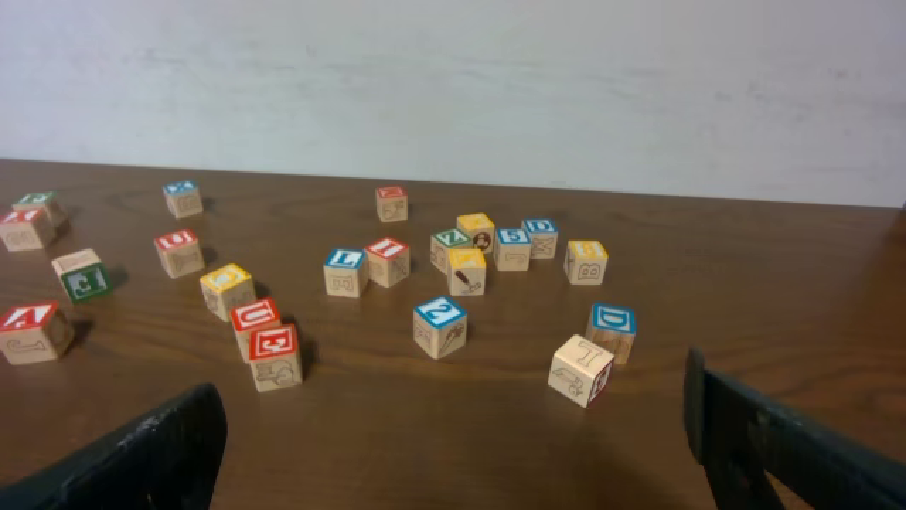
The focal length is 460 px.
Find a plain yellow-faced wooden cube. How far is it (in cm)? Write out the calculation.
Pixel: (467, 268)
Edges: (467, 250), (467, 295)
Span in pixels = 295 - 250 = 45 px
Physical span ≈ 4.0 cm
Depth = focal length * physical span / span in pixels = 460 * 4.0 / 45 = 40.9 cm
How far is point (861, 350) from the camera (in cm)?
36.8
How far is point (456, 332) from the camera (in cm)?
34.0
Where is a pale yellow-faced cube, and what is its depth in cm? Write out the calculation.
Pixel: (586, 254)
Edges: (586, 241), (586, 284)
Span in pixels = 284 - 241 = 43 px
Physical span ≈ 4.0 cm
Depth = focal length * physical span / span in pixels = 460 * 4.0 / 43 = 42.8 cm
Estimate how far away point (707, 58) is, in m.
0.531
